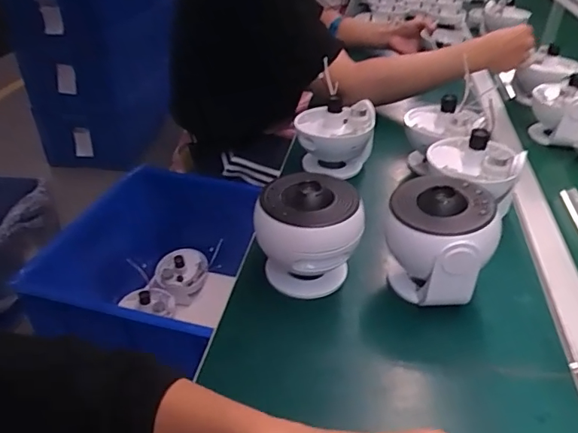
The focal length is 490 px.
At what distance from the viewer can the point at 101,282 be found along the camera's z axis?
42.01 inches

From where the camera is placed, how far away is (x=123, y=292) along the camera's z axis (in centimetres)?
108.5

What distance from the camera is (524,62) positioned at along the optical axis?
3.164 ft

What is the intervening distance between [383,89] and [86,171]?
1665 millimetres

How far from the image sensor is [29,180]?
1.55 m

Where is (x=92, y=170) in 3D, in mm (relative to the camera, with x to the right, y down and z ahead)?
(-885, -209, 2214)

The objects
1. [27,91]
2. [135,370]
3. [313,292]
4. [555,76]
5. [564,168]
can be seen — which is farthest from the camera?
[27,91]

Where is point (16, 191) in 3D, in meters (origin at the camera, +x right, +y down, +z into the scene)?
(-0.865, -0.080, 1.556)

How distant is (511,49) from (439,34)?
25.0cm

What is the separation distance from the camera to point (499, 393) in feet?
1.48

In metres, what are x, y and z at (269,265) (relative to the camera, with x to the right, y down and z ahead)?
(-0.022, 0.056, 0.559)

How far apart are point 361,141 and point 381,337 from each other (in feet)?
1.03

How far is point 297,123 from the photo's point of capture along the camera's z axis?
30.40 inches

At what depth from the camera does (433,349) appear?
493 millimetres

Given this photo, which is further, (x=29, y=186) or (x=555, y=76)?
(x=29, y=186)

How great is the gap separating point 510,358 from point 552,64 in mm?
721

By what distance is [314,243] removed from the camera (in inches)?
19.02

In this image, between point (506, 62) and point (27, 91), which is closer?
point (506, 62)

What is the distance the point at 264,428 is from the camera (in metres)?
0.25

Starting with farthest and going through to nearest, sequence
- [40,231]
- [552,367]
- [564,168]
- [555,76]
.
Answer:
[40,231]
[555,76]
[564,168]
[552,367]

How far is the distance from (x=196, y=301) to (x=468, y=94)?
76.5cm

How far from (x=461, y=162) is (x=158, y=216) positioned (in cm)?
69.7

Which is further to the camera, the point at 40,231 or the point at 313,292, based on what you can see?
the point at 40,231
